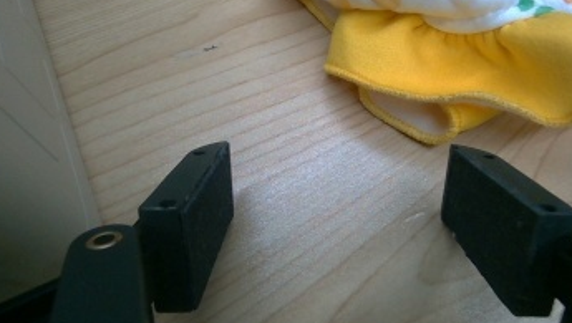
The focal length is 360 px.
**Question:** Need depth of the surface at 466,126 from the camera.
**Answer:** Roughly 10.8 centimeters from the viewpoint.

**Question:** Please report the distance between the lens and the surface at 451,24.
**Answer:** 10.9 centimeters.

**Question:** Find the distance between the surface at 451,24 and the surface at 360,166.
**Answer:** About 5.3 centimeters apart.

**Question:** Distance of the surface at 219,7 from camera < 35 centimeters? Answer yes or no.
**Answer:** Yes.

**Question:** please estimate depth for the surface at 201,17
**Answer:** Around 14.7 centimeters.

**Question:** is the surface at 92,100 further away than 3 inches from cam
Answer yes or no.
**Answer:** Yes.

